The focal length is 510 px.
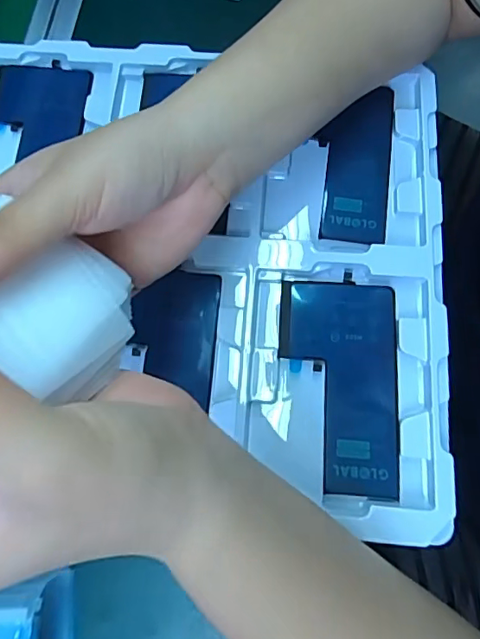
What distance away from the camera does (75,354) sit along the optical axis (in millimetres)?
190

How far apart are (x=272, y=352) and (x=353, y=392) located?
1.93 inches

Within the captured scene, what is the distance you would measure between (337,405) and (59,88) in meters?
0.267

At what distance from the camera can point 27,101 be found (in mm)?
328

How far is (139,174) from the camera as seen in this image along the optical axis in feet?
0.640

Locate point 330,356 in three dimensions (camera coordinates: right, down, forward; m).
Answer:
(0.052, 0.015, 0.297)

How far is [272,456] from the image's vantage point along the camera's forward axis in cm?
29.7

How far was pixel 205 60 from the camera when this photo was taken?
0.317 metres

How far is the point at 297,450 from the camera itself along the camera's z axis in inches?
11.65

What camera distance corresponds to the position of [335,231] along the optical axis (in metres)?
0.303

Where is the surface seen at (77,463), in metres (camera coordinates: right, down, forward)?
(-0.044, 0.035, 0.157)

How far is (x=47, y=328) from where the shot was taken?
18.7 cm

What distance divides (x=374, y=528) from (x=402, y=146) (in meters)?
0.214

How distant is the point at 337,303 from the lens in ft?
0.981

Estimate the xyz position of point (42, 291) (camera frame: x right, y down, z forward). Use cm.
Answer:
(-7.0, -1.4, 19.0)
